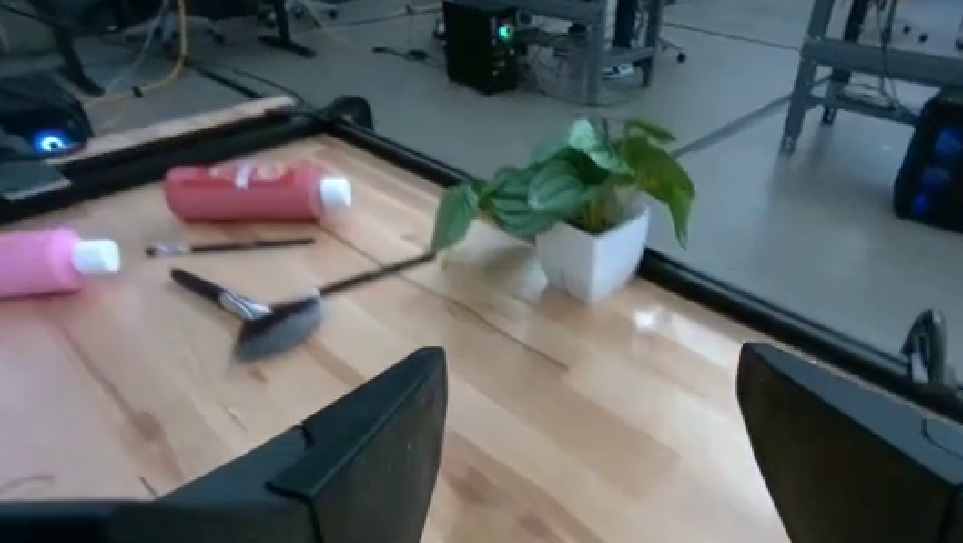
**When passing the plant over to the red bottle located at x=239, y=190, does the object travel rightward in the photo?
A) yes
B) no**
B

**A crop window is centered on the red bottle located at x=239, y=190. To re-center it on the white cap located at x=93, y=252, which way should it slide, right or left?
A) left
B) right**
A

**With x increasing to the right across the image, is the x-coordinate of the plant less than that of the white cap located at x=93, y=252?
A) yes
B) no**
B

